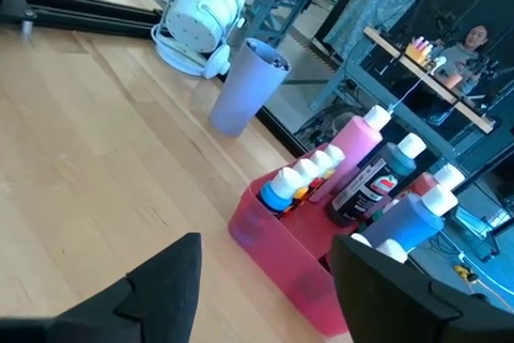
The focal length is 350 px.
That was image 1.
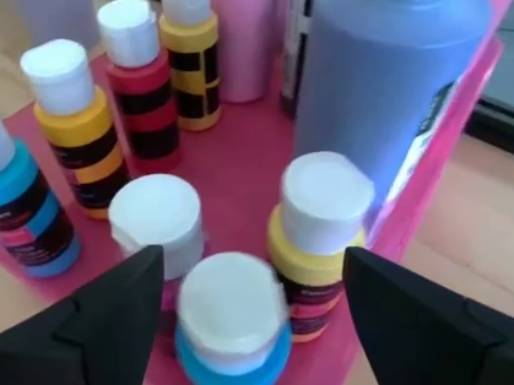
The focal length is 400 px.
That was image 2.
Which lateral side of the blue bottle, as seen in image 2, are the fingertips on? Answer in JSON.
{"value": "left"}
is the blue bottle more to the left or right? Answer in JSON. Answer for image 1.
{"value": "right"}
